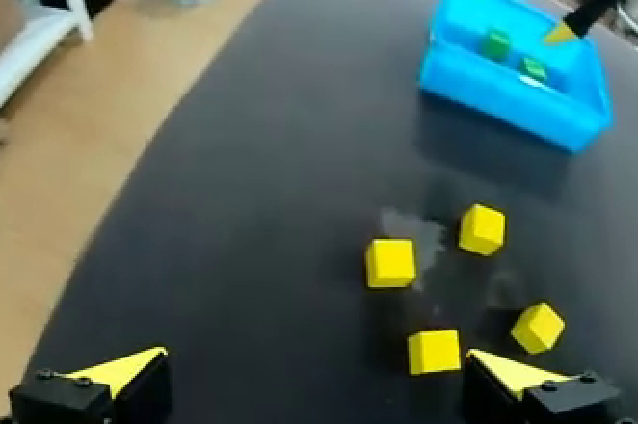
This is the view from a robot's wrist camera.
If the green cube at <496, 47> and the small yellow cube at <388, 257> were slid sideways until both sat on one line of sight from the camera, which would block the view of the other, the green cube at <496, 47> or the small yellow cube at <388, 257>?
A: the small yellow cube
B: the green cube
A
Would a robot be mistaken if it reported that the small yellow cube at <388, 257> appears left of the green cube at <496, 47> in the camera image?
A: no
B: yes
A
A crop window is centered on the green cube at <496, 47>. To re-center it on the small yellow cube at <388, 257>, which way should it slide, right or left?
A: left
B: right
A
If the image is covered over from the bottom upward, is the green cube at <496, 47> hidden before the small yellow cube at <388, 257>?
A: yes
B: no
B
